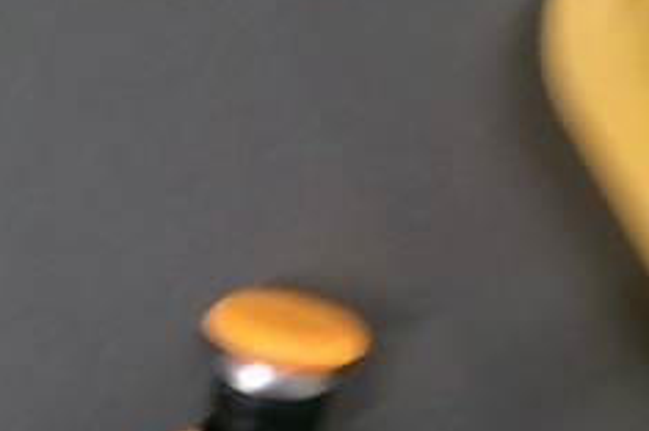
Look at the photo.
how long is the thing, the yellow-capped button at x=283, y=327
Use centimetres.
4.0 cm.

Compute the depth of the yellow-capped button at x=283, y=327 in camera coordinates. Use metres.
0.262 m.

